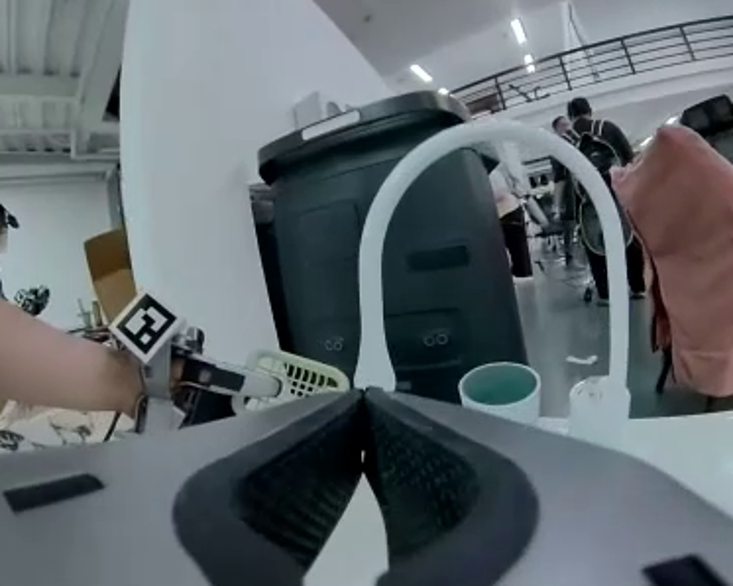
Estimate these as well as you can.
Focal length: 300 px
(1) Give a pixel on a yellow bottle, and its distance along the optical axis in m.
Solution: No yellow bottle in this image.
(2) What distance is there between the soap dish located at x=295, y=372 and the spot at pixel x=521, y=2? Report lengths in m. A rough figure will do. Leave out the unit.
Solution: 7.4
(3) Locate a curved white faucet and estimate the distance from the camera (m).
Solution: x=378, y=223, 0.2 m
